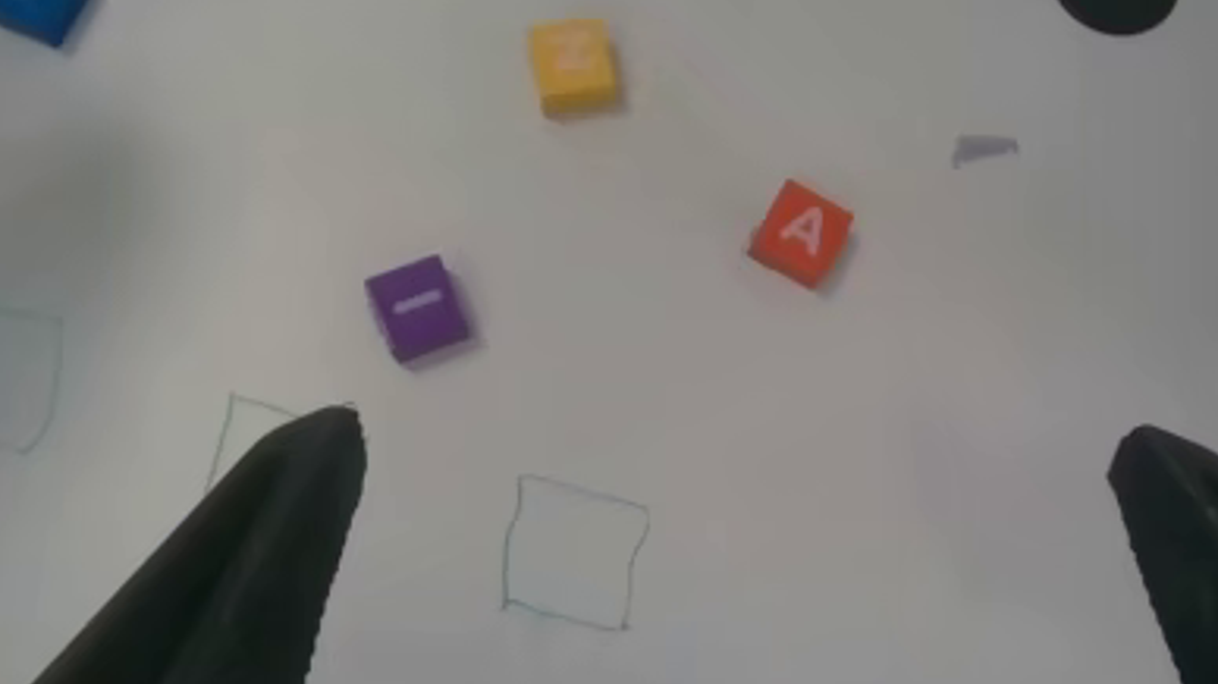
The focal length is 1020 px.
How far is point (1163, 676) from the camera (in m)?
0.390
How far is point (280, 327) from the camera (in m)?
0.381
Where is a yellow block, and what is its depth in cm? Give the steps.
Pixel: (572, 42)
Opposite edges: (565, 23), (583, 112)
Apparent size = sqrt((583 - 565)^2 + (112 - 23)^2) = 91 px
True size ≈ 3.4 cm
Depth = focal length * true size / apparent size = 1020 * 3.4 / 91 = 38.1 cm
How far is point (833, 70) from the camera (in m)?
0.415
